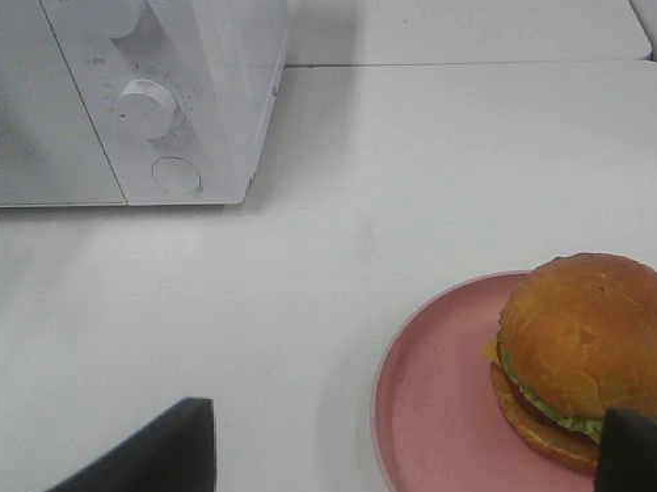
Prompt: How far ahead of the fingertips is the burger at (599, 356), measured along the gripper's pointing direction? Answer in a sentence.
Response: The approach depth from the fingertips to the burger at (599, 356) is about 18.3 cm.

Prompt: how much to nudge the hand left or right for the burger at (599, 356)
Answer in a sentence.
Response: Relative to the jaws, the side-to-side position of the burger at (599, 356) is 9.5 cm right.

